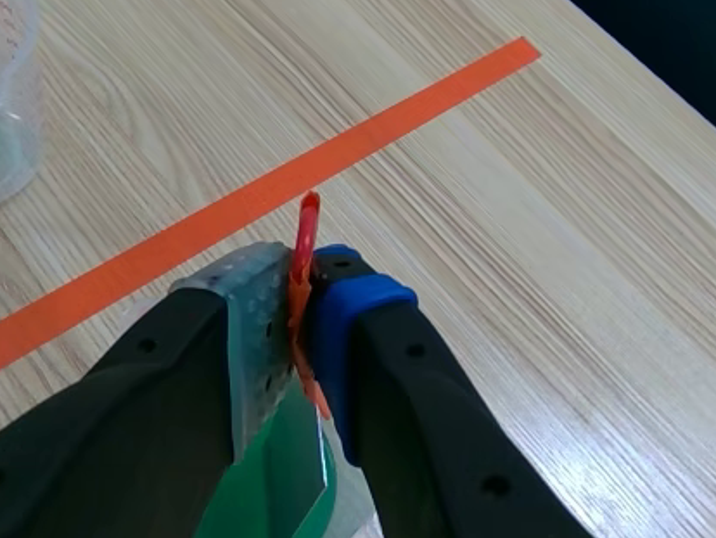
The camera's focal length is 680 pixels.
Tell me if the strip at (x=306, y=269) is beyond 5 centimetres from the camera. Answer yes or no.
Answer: yes
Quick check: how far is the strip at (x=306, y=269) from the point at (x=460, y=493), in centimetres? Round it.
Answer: 6
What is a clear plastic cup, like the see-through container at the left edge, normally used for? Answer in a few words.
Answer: Holding drinks or small items
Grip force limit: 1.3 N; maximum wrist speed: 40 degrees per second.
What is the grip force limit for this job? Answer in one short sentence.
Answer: The grip force limit is 1.3 N.
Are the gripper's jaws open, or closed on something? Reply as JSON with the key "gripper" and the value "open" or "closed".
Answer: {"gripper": "closed"}
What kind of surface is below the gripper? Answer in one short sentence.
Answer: It is a light surface with a wood-grain pattern.
